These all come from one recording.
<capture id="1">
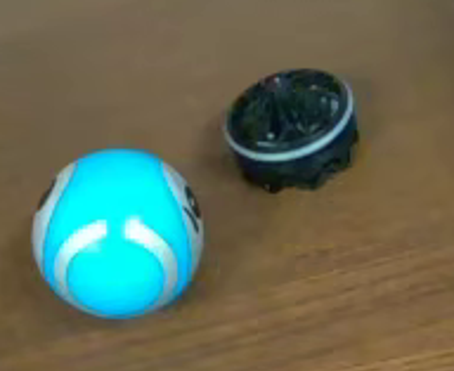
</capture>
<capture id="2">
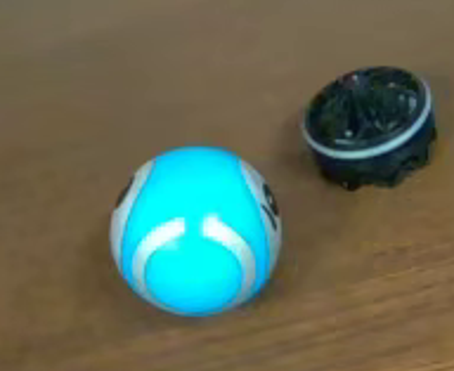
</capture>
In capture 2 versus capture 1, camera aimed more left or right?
left

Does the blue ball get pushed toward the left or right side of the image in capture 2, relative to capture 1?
right

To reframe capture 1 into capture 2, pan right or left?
left

